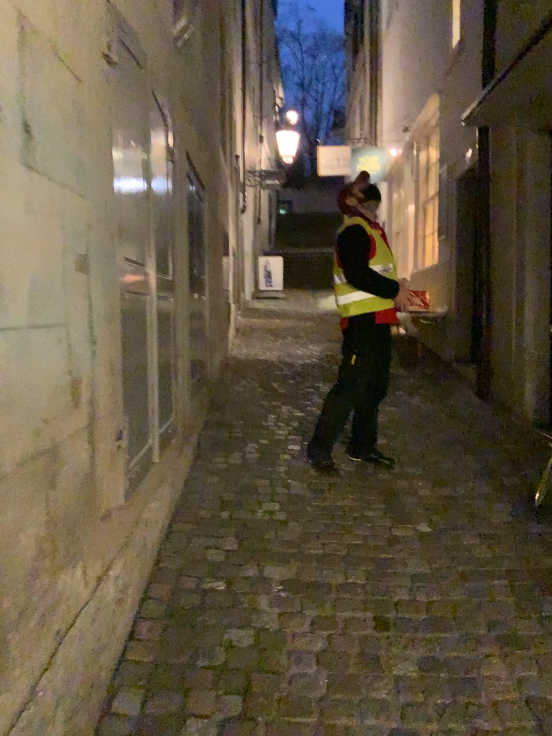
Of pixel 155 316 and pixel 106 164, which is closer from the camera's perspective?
pixel 106 164

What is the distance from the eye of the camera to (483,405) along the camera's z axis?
193 inches

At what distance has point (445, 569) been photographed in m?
2.47

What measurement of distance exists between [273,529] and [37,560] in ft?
5.40

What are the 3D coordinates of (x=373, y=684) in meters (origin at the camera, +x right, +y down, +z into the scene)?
(0.29, 0.97, 1.82)

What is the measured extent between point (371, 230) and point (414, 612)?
2.10 meters

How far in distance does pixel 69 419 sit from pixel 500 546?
2.00m

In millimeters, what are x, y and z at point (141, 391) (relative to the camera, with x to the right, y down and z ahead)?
(-515, 120, 2344)

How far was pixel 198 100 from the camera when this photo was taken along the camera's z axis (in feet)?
13.1

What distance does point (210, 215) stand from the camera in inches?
175

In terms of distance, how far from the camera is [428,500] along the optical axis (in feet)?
10.4

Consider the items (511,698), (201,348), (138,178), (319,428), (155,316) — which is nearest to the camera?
(511,698)

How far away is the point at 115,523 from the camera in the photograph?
1.89 m

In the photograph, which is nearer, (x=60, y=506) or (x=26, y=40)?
(x=26, y=40)

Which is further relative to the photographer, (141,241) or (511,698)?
(141,241)

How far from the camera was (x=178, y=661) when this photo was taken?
1866 millimetres

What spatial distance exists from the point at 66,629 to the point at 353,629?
41.2 inches

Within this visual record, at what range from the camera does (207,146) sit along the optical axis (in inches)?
168

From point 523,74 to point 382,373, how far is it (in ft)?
7.48

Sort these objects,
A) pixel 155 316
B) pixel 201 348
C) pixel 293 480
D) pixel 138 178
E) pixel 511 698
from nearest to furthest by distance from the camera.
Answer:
1. pixel 511 698
2. pixel 138 178
3. pixel 155 316
4. pixel 293 480
5. pixel 201 348

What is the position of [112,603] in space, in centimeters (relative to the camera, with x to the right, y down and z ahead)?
(-47, 71, 178)

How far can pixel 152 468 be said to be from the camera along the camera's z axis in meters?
2.48

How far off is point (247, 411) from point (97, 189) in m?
3.11
